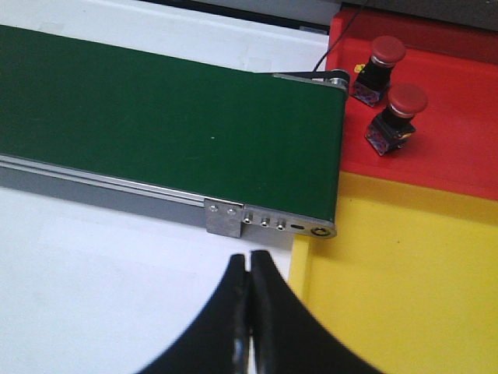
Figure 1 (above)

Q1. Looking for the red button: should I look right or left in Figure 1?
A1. Right

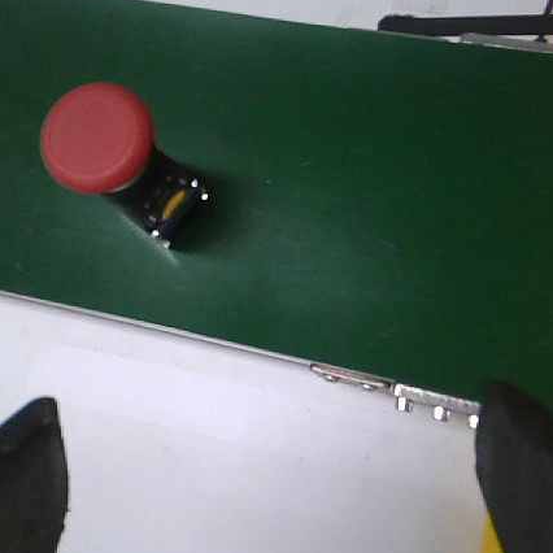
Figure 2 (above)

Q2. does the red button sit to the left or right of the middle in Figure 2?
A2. Left

